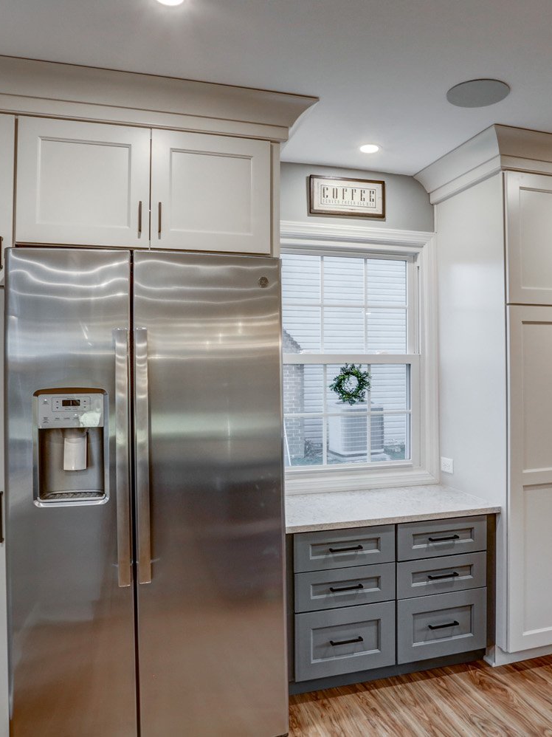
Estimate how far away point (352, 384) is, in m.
3.143
